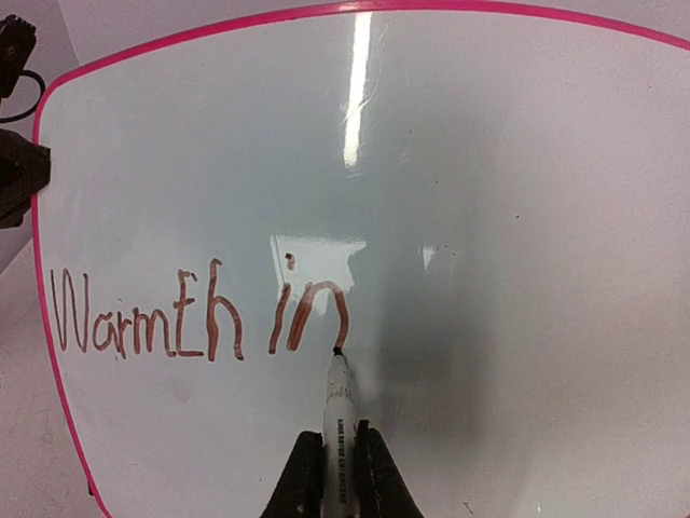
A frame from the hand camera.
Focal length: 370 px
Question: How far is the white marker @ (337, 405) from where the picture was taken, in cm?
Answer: 10.5 centimetres

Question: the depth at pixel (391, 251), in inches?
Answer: 5.6 inches

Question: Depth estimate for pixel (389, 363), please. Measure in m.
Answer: 0.147 metres

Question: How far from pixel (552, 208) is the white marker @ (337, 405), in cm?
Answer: 10.9 centimetres

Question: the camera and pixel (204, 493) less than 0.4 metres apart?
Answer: Yep

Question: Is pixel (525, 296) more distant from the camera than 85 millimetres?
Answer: Yep

